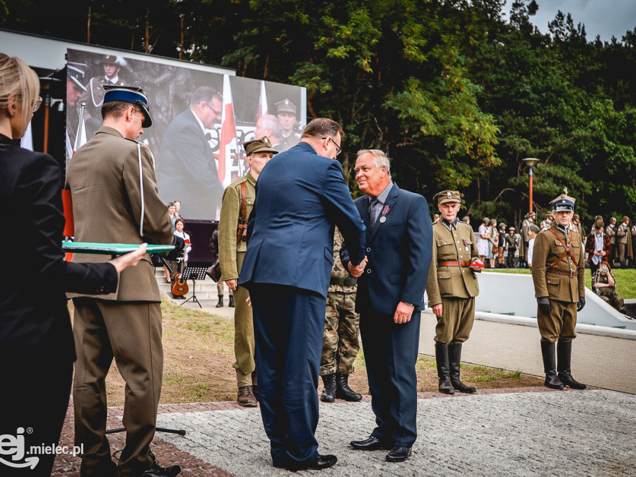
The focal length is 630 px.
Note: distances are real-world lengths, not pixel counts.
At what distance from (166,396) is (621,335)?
27.8 ft

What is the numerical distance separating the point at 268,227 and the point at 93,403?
1.44m

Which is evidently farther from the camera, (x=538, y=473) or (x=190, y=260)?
(x=190, y=260)

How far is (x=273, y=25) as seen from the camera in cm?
2544

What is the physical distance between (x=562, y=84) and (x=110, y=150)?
4108cm

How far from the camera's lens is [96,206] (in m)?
3.51

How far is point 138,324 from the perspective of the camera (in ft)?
11.3

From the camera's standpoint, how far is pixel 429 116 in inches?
1005

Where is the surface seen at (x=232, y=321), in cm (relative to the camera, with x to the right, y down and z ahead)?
(-165, 160, 1212)

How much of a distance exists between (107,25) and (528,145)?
24.3 metres

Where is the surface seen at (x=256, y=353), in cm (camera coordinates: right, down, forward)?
(-40, 74, 406)

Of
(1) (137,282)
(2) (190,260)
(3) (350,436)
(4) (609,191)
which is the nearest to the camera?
(1) (137,282)

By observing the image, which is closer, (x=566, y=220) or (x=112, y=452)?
(x=112, y=452)

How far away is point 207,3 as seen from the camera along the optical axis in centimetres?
2708

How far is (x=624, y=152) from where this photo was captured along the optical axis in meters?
40.9

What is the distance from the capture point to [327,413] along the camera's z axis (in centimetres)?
541

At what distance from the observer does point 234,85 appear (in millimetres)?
18550

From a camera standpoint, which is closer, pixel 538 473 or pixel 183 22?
pixel 538 473

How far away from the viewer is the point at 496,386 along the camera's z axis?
24.4 ft

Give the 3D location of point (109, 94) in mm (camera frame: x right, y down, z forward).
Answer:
(-1221, -842, 3683)

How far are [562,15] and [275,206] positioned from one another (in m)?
59.3

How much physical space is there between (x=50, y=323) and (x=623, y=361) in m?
8.87

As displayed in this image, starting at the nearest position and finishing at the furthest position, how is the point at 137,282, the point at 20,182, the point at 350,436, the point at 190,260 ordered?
the point at 20,182 → the point at 137,282 → the point at 350,436 → the point at 190,260
